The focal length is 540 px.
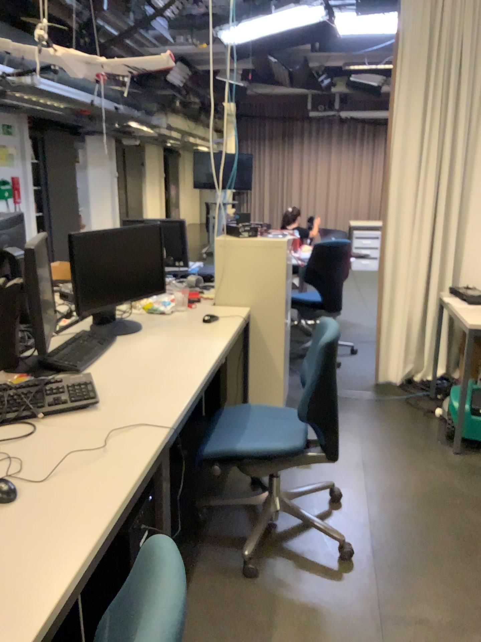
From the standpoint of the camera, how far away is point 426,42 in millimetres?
3354

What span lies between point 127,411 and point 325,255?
109 inches

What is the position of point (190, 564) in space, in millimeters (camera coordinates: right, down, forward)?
(-193, 925, 2033)

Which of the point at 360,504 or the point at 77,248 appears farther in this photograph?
the point at 360,504

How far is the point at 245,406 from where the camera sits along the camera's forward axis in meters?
2.51

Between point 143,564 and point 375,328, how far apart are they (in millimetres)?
3263

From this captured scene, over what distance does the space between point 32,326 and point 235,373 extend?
1476 millimetres

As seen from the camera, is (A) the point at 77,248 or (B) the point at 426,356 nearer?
(A) the point at 77,248

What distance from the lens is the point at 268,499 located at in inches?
89.2

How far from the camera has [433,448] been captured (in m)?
2.97

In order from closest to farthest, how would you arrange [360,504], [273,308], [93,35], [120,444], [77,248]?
[120,444] → [77,248] → [360,504] → [273,308] → [93,35]

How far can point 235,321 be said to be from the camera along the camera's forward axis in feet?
8.95

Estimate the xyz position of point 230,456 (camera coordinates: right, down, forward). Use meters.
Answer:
(-0.04, 0.53, 2.07)

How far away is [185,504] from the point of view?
2.28 m

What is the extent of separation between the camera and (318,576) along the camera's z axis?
2.03 meters

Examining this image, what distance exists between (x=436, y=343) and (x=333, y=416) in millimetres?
1919

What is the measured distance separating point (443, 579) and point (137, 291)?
5.90ft

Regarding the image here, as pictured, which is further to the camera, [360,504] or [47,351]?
[360,504]

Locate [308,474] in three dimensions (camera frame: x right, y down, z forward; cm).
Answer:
(33, 76, 263)

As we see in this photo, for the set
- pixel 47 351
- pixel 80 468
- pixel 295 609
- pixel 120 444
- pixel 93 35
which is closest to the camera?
pixel 80 468

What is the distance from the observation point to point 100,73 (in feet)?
9.97

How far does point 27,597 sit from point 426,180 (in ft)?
11.0

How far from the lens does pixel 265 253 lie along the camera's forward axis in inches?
118
